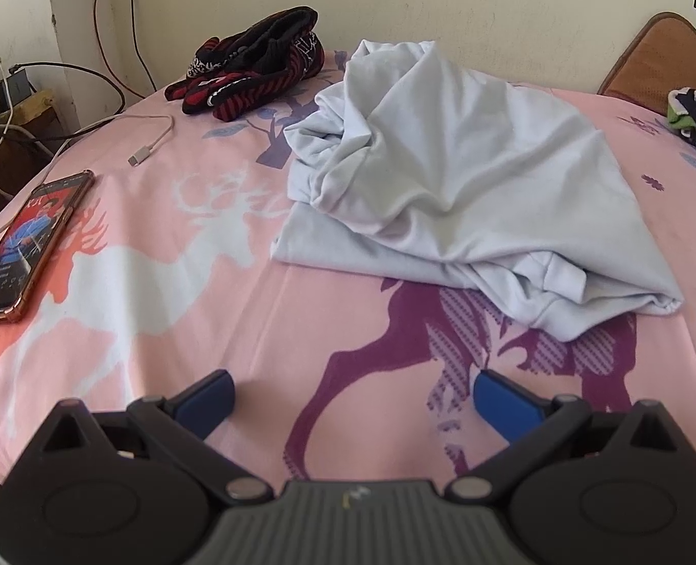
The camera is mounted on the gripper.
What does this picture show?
A gripper with two blue-padded fingers faces a bed with a pink deer-print sheet, where a crumpled pale garment lies near a phone, a charging cable and a red-and-black garment.
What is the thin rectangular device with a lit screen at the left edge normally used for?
Making calls and using apps
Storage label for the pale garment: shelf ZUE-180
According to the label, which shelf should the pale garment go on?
The pale garment should go on shelf ZUE-180.
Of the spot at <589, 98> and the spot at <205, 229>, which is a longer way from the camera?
the spot at <589, 98>
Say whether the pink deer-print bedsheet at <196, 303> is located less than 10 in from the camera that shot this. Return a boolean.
true
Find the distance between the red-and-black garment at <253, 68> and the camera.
14.3 in
